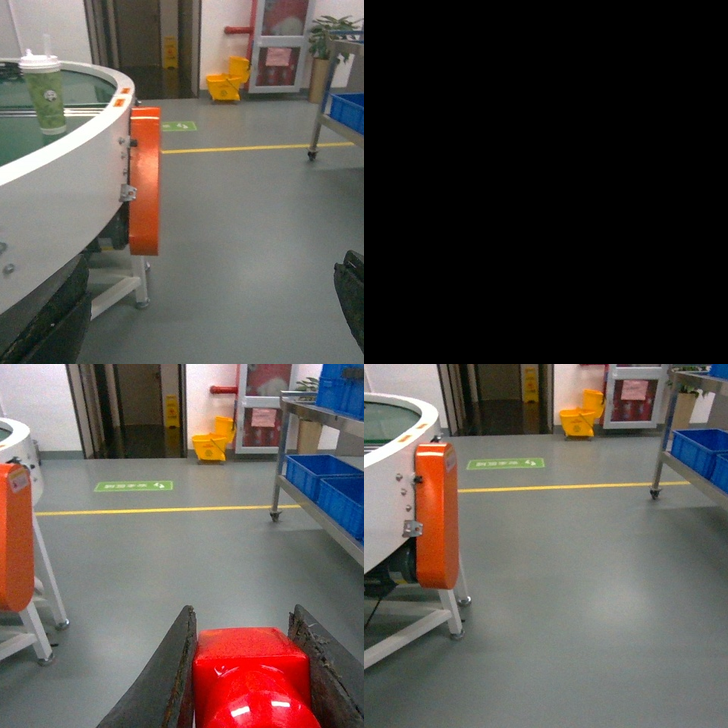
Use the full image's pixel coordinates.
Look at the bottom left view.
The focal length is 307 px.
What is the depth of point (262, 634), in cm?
9.3
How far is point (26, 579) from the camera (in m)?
0.982
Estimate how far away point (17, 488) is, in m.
0.909
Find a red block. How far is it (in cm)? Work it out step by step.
Location: (252, 675)
Opposite edges: (193, 677), (309, 677)
Apparent span = 309 - 193 = 116 px
Actual span ≈ 3.1 cm
Distance = focal length * actual span / apparent span = 307 * 3.1 / 116 = 8.2 cm
